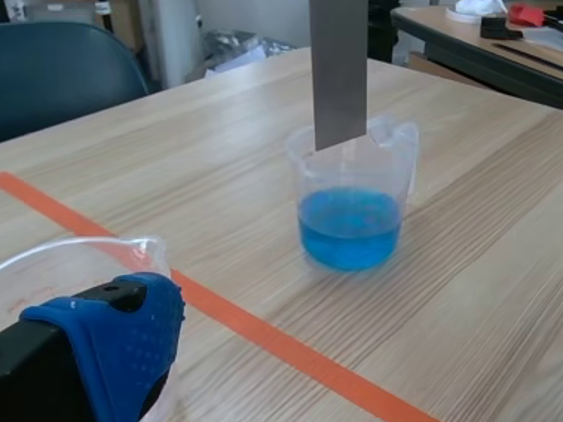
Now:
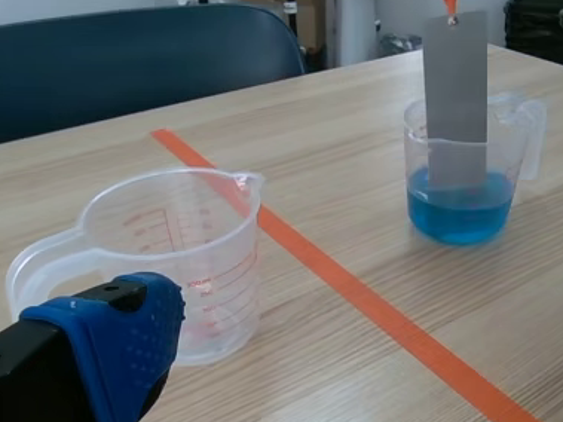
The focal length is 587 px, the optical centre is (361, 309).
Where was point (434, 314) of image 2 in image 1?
[352, 348]
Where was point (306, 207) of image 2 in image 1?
[192, 248]
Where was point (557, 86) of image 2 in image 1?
[406, 91]
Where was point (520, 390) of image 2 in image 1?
[451, 413]
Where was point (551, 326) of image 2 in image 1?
[462, 342]
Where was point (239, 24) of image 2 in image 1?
[67, 44]
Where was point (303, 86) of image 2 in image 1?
[151, 109]
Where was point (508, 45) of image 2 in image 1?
hidden
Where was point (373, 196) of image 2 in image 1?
[259, 228]
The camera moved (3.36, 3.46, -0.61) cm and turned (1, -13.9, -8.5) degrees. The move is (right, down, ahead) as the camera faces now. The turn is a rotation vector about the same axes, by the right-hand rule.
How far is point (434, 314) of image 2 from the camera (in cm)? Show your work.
Match in image 1: (352, 348)
Lens distortion: small
Corrected for the turn = (352, 348) rotated by (-1, 13.9, 8.5) degrees = (490, 368)
Parallax in x = 490 - 434 = 56 px
Pixels from centre = 490 - 361 = 129 px
Depth = (focal length * move right - pixels from centre * move ahead) / parallax = (587 * 3.36 - 129 * (-0.61)) / 56 = (1972.32 - (-78.69)) / 56 = 2051.01 / 56 = 36.6 cm
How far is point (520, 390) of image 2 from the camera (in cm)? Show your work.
Match in image 1: (451, 413)
Lens distortion: small
Corrected for the turn = (451, 413) rotated by (-1, 13.9, 8.5) degrees = (587, 455)
Parallax in x = 587 - 520 = 67 px
Pixels from centre = 587 - 361 = 226 px
Depth = (focal length * move right - pixels from centre * move ahead) / parallax = (587 * 3.36 - 226 * (-0.61)) / 67 = (1972.32 - (-137.86)) / 67 = 2110.18 / 67 = 31.5 cm
